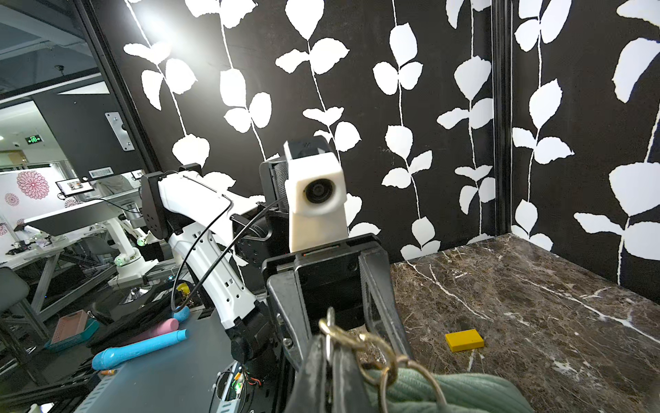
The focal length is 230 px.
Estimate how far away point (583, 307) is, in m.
0.45
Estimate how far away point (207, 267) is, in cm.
42.4
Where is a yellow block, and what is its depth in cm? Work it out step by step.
Location: (464, 339)
Edges: (447, 343), (482, 337)
Apparent span = sqrt((482 - 447)**2 + (343 - 337)**2) = 36 px
True span ~ 6.4 cm
Depth = focal length * true span / apparent span = 230 * 6.4 / 36 = 40.9 cm
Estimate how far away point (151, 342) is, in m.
0.64
